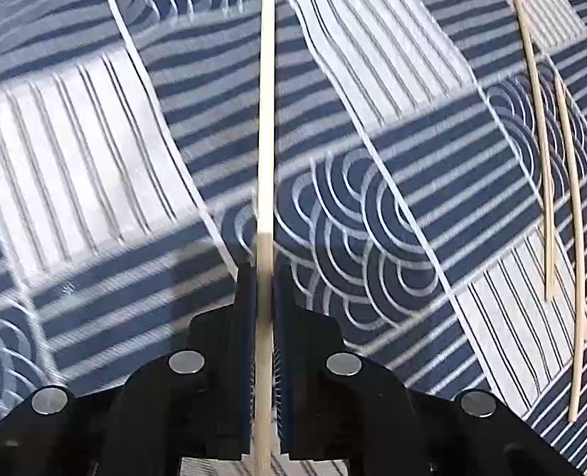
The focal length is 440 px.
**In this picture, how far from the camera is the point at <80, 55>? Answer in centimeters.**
15.0cm.

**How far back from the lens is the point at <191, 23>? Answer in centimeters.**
16.5cm.

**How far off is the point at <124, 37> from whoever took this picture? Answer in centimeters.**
15.6cm.

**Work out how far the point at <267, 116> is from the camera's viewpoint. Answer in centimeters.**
16.5cm.

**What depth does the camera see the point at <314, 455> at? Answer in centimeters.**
7.0cm.

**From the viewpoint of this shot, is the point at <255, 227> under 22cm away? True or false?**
True.

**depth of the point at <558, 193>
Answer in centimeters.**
20.4cm.

